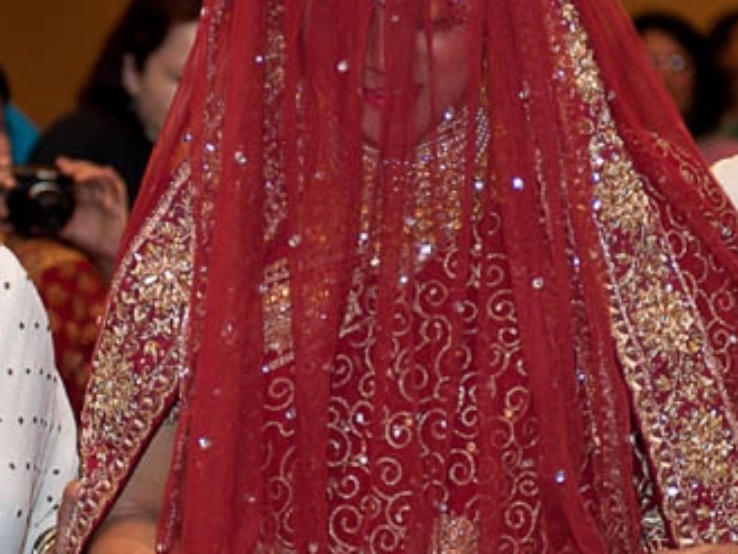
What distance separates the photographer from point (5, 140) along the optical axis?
12.6 feet

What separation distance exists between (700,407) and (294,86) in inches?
18.6

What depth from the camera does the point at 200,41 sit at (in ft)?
5.96

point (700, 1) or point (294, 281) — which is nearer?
point (294, 281)

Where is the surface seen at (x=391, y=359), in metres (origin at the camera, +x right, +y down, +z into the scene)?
(0.02, 0.08, 1.76)

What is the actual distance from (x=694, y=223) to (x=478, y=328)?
0.75 ft

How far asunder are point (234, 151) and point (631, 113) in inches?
14.8

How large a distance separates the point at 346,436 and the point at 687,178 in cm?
40

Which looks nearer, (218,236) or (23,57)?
(218,236)

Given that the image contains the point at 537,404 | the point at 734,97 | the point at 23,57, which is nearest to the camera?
the point at 537,404

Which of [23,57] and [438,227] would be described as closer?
[438,227]

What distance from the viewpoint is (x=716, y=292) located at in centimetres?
181

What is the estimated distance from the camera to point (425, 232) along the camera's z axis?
1771mm

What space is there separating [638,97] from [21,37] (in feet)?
24.9

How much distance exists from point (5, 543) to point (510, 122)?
74 centimetres

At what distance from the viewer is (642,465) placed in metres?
1.79

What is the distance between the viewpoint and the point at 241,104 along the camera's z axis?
1753 mm

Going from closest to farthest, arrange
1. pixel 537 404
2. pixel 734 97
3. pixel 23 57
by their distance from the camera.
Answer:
pixel 537 404
pixel 734 97
pixel 23 57

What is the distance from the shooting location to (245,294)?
174cm

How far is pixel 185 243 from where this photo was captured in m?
1.83

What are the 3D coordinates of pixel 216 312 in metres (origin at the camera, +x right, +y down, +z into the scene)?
(-0.14, 0.03, 1.74)

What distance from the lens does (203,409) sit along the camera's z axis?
5.68ft

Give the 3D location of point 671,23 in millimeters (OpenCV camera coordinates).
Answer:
(1026, -859, 6510)
